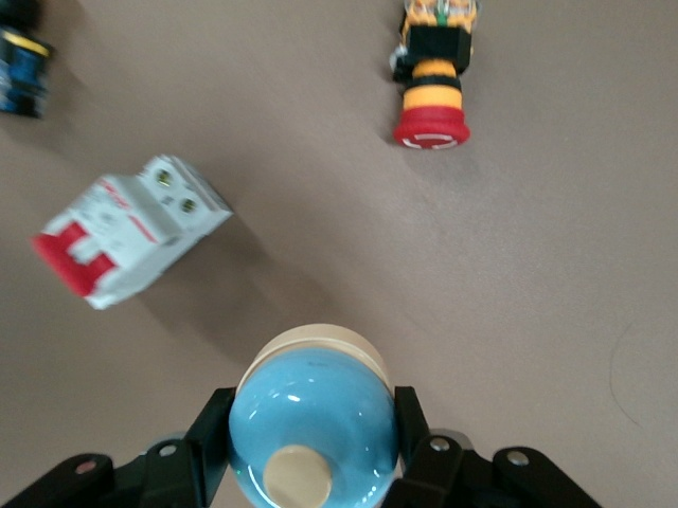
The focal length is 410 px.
Q1. how much behind the blue bell near (313, 407) is the breaker near (130, 231)
Report lengths in centimeters. A rough figure will do. Tell me briefly.
A1. The range offset of the breaker near (130, 231) beyond the blue bell near (313, 407) is 5 centimeters.

Q2. the depth at the point at (89, 80)? Report lengths in centimeters. A rough figure will do. Tell me briefly.
A2. The point at (89, 80) appears at a camera distance of 23 centimeters.

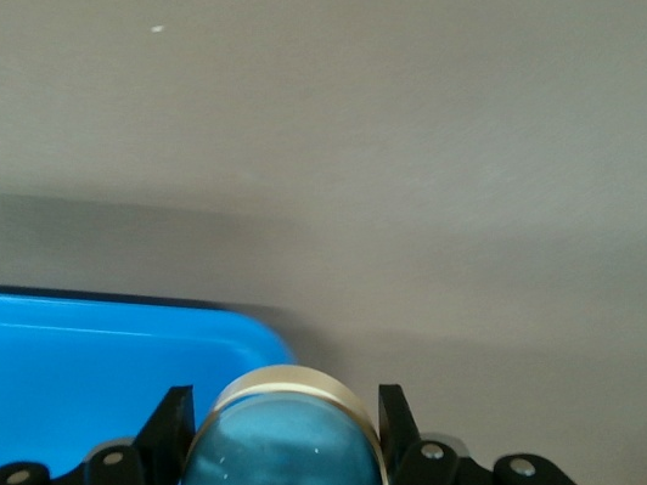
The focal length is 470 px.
Q3. how much behind the point at (187, 421) is the point at (378, 45)
Report lengths in centimeters. A rough figure will do. Tell me briefly.
A3. The range offset of the point at (378, 45) beyond the point at (187, 421) is 8 centimeters.

Q4. the depth at the point at (510, 57)? Report lengths in centimeters. A rough figure will do. Tell me briefly.
A4. The point at (510, 57) appears at a camera distance of 23 centimeters.

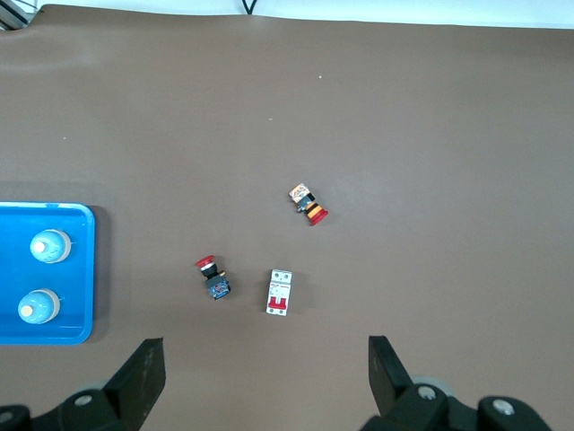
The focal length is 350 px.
Q5. how much behind the point at (117, 377) is the point at (256, 215)
Report lengths in centimeters. A rough figure will do. Tell me briefly.
A5. The range offset of the point at (256, 215) beyond the point at (117, 377) is 55 centimeters.

Q6. the depth at the point at (284, 136)? Report lengths in centimeters. A rough figure will do. Tell me briefly.
A6. The point at (284, 136) appears at a camera distance of 67 centimeters.

